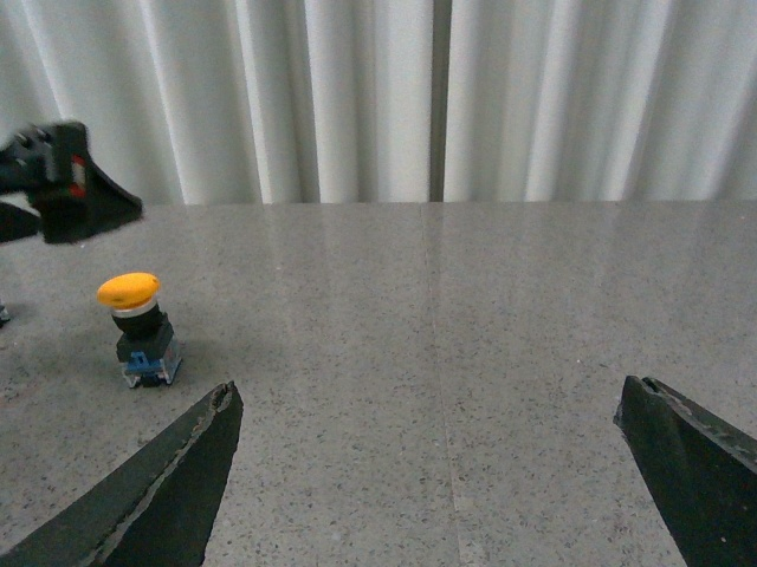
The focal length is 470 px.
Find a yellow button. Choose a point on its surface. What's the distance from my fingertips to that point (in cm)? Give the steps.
Where the fingertips would meet: pixel (416, 394), depth ≈ 10.0 cm
Yellow button: pixel (130, 289), depth ≈ 31.1 cm
Ahead = object depth - fingertip depth = 31.1 - 10.0 = 21.1 cm
Right of the fingertips ≈ -17.3 cm
Down from the fingertips ≈ -2.2 cm
Straight-line distance = √(ahead² + right² + down²) = √(21.1² + (-17.3)² + (-2.2)²) = 27.4 cm
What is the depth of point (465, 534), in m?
0.241
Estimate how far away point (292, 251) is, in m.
0.531
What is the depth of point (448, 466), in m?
0.277
